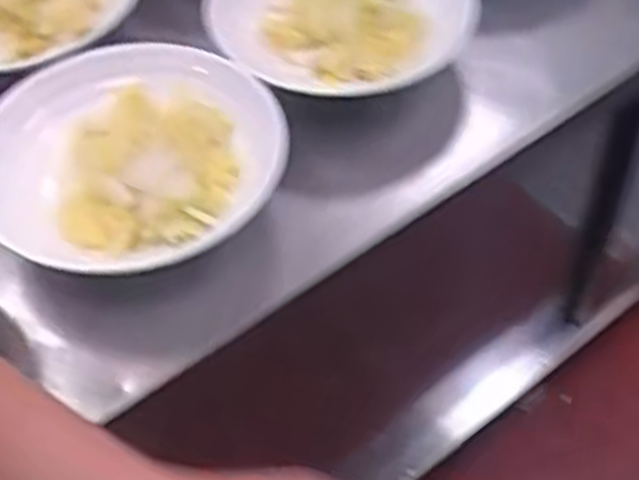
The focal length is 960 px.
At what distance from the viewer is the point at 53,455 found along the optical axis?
379 millimetres

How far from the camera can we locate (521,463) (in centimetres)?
161.5

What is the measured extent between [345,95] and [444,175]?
105 mm

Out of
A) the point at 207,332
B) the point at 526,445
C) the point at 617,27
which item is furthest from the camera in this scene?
the point at 526,445

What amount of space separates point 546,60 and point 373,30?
6.12 inches

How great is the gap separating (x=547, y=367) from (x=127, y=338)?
0.892m

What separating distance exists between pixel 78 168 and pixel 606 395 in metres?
1.118

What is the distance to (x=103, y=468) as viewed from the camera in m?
0.378

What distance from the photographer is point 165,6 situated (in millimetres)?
919

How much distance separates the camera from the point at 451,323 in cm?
134.7

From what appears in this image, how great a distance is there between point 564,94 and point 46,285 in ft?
1.449

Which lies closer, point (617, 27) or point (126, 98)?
point (126, 98)

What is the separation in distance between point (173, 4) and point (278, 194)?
0.263 m

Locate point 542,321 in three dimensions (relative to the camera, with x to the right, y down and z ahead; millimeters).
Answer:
(319, 117, 1360)

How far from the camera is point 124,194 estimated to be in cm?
69.2

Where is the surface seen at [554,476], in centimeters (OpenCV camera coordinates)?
(39.1, 39.3, 158.7)

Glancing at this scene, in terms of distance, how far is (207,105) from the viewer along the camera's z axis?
2.487 feet

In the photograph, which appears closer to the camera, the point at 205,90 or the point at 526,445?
the point at 205,90

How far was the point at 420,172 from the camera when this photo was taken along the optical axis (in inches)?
29.94

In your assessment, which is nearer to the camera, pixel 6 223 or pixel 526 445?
pixel 6 223

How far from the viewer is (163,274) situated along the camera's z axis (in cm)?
65.4

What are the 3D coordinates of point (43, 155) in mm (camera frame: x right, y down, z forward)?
(-197, -61, 704)

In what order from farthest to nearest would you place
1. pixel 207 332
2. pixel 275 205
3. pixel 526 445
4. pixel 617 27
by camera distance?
1. pixel 526 445
2. pixel 617 27
3. pixel 275 205
4. pixel 207 332
